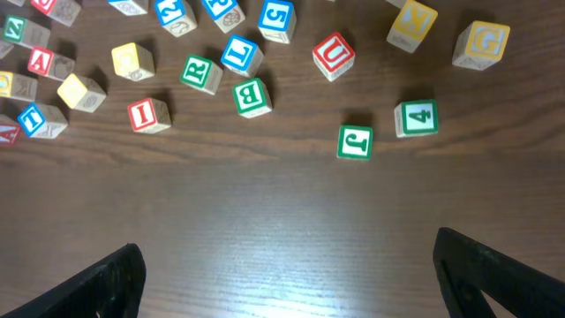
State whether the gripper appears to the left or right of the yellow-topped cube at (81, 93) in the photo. right
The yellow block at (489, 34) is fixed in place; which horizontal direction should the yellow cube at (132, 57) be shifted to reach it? right
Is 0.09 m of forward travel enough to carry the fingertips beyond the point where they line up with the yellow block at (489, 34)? no
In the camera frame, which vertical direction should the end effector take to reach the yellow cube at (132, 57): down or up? up
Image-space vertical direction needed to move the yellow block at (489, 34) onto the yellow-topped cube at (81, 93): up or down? down
